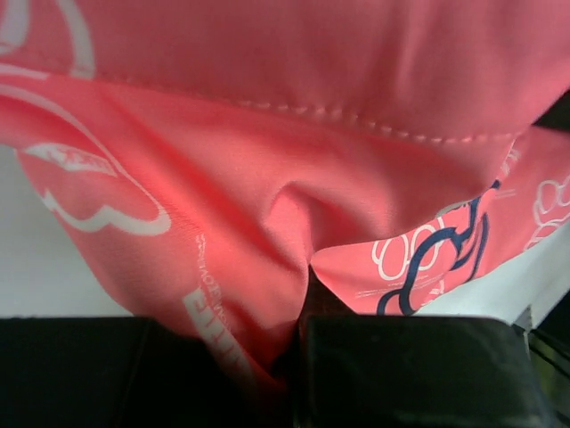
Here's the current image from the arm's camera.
Q: What's the distance from my viewpoint to the spot at (18, 252) in inches? A rough figure will do.
A: 10
Q: How far apart are the spot at (21, 392) and the spot at (18, 252) in real space, point to point in inches? A rough figure will do.
A: 12
Q: Depth to the spot at (36, 247), please. Measure in inches. A rough figure will do.
A: 10
